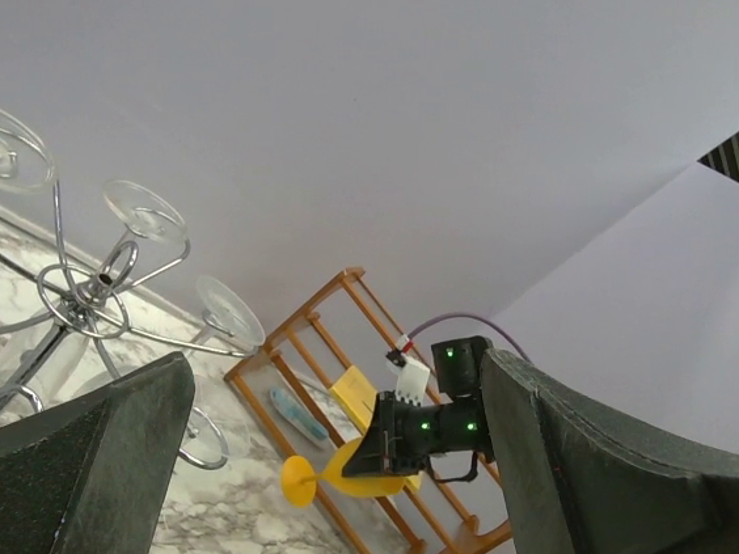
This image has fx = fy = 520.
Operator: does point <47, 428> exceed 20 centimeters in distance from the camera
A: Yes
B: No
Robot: B
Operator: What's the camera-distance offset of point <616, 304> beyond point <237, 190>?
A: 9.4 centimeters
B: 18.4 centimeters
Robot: B
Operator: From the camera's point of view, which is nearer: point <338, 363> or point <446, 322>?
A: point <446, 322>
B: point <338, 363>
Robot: B
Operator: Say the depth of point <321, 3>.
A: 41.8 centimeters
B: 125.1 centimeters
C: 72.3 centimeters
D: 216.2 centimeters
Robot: C
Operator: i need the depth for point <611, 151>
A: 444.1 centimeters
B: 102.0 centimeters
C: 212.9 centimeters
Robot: B
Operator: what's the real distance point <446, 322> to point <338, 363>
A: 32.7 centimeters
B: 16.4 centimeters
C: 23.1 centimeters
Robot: A
